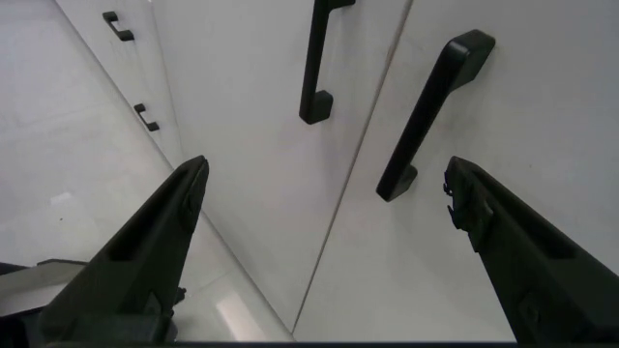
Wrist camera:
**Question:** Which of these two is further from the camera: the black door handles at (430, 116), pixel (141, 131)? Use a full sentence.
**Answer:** Measured from the camera, the farther of the black door handles at (430, 116) and pixel (141, 131) is pixel (141, 131).

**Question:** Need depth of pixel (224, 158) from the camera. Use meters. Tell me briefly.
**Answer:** The z-distance from the camera to pixel (224, 158) is 0.469 meters.

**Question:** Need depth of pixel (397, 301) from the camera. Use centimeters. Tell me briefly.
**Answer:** Along the camera's viewing axis, pixel (397, 301) is 23.9 centimeters out.

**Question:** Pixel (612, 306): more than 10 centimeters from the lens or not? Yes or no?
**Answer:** No.

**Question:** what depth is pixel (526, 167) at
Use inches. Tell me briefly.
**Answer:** The range from the camera to pixel (526, 167) is 4.9 inches.

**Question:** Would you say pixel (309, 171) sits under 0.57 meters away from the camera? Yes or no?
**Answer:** Yes.

